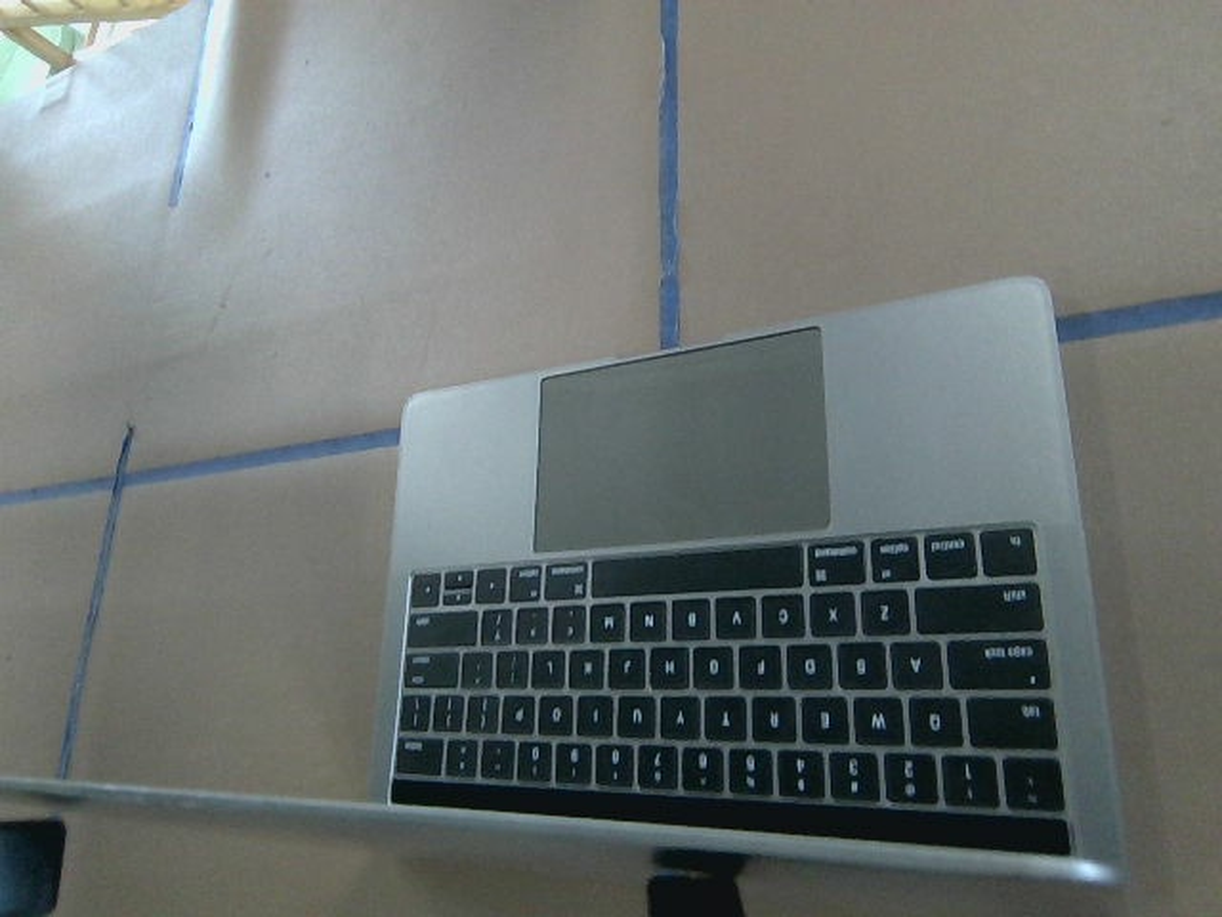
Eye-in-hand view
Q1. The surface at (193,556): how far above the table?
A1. 0.0cm.

